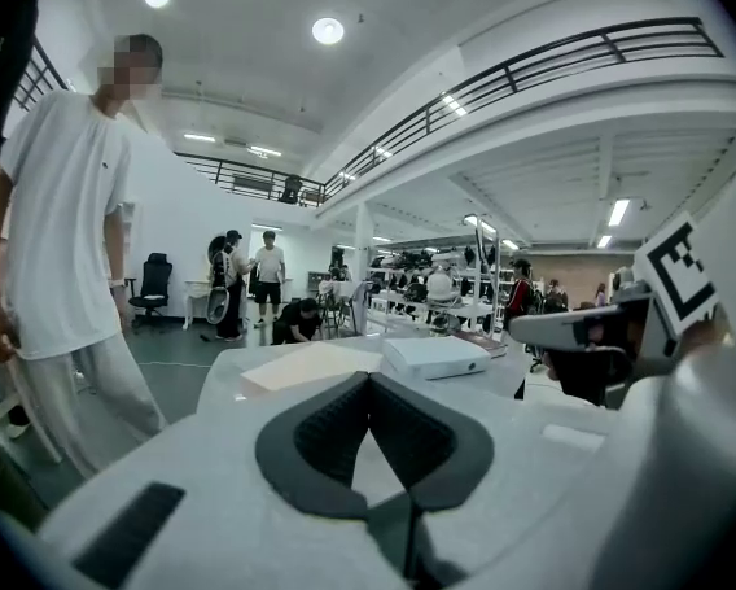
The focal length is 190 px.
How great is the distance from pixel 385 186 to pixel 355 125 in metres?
2.93

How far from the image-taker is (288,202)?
4.99 m

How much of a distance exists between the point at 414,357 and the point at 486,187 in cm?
332.3

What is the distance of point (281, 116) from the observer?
443.0cm

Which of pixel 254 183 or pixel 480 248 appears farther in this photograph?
pixel 254 183

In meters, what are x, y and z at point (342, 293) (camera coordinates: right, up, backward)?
(-0.306, 0.014, -2.355)

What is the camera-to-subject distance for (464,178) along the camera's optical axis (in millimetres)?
2461

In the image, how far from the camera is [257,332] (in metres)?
2.86

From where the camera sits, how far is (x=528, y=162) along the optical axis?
68.54 inches

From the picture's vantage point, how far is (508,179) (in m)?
2.24

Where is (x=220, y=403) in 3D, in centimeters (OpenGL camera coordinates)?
(-32.9, -25.5, -35.8)

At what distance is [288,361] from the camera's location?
0.51m

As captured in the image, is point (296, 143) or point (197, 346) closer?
point (197, 346)

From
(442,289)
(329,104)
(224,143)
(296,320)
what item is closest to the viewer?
(442,289)

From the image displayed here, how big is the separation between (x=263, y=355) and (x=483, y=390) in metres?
0.71

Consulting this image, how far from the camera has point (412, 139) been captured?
2.70m

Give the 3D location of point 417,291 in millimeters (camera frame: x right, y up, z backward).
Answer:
(649, 46, -2505)

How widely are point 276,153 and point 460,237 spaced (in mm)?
7937

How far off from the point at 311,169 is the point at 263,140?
7.337 ft

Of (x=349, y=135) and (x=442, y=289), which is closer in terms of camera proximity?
(x=442, y=289)

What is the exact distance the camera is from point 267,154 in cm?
611.4

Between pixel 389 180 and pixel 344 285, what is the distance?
1754mm

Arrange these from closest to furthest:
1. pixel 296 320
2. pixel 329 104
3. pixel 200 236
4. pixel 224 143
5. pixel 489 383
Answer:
pixel 489 383
pixel 296 320
pixel 200 236
pixel 329 104
pixel 224 143
